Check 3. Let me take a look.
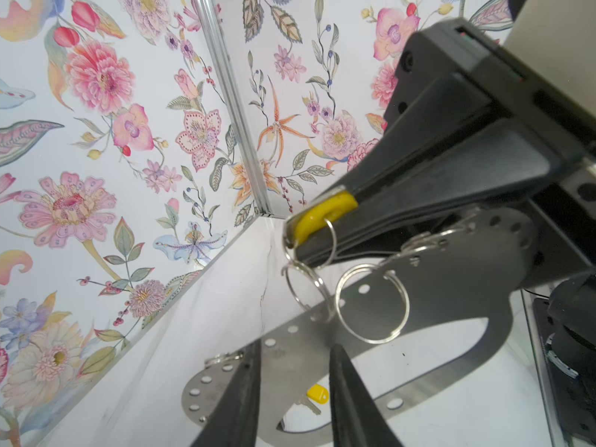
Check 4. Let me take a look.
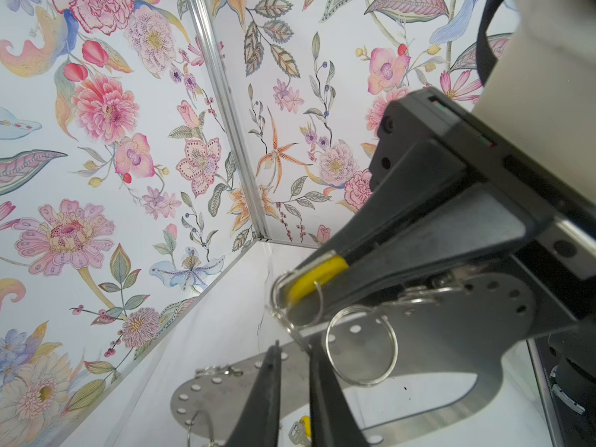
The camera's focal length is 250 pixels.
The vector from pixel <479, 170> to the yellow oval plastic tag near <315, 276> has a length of 2.6 in.
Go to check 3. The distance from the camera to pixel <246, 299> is 23.7 in.
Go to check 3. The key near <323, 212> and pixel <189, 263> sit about 29.3 in from each other.
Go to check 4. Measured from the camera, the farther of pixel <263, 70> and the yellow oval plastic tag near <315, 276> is pixel <263, 70>.
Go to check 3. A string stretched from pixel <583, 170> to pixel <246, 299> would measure 23.3 in.
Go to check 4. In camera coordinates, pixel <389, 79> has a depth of 21.9 in.
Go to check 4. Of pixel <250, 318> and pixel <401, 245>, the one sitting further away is pixel <250, 318>.
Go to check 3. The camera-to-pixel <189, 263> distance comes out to 29.0 in.
